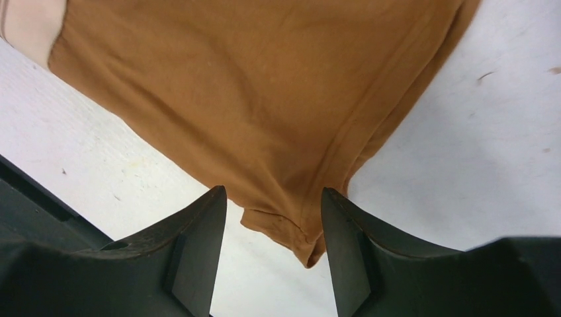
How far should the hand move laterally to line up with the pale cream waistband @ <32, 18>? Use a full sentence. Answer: The left-right offset of the pale cream waistband @ <32, 18> with respect to the end effector is 5.9 inches to the left.
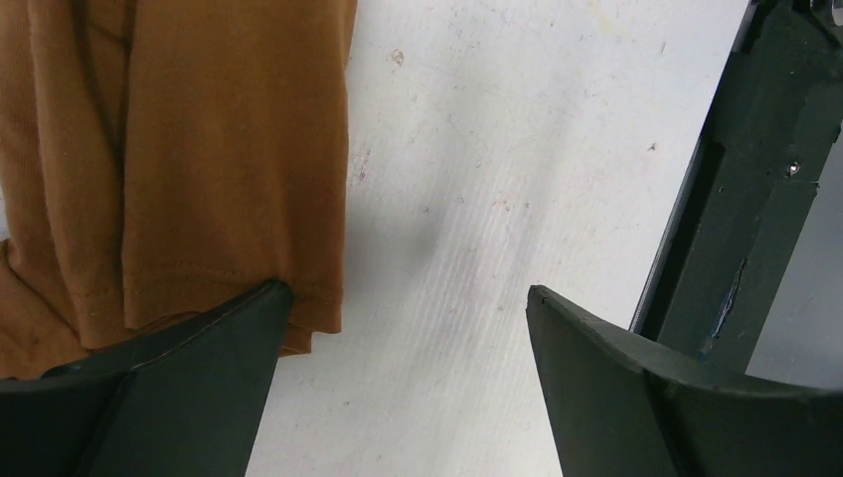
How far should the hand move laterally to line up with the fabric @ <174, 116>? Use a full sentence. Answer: The left-right offset of the fabric @ <174, 116> with respect to the end effector is 2.5 inches to the left.
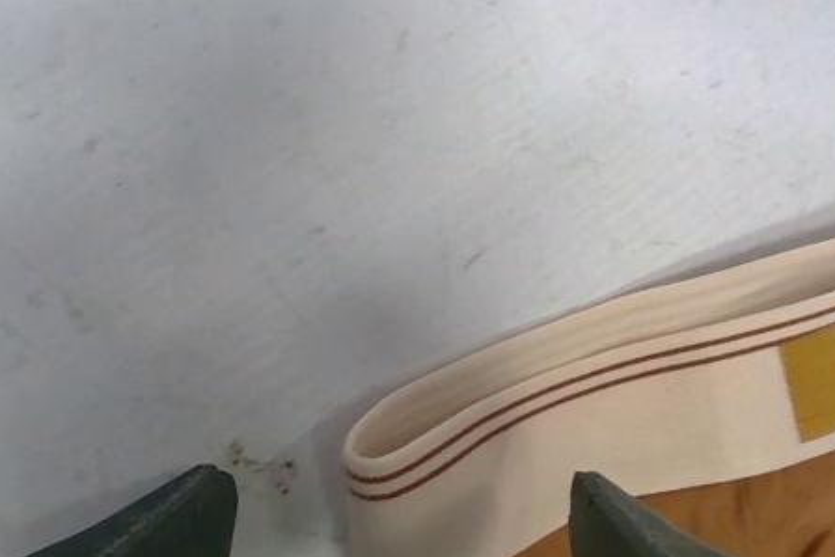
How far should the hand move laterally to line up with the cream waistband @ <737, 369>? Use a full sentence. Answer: The left-right offset of the cream waistband @ <737, 369> with respect to the end effector is 2.9 inches to the right.
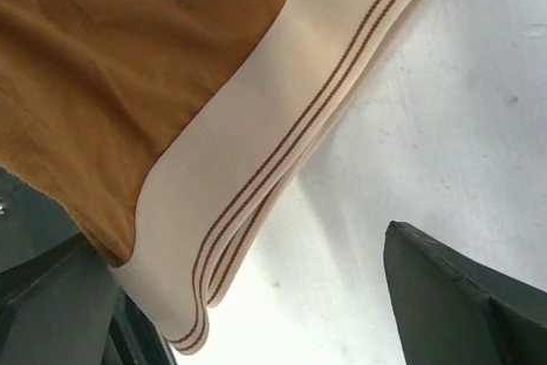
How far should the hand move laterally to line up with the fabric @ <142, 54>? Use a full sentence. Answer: The left-right offset of the fabric @ <142, 54> with respect to the end effector is 1.4 inches to the left.
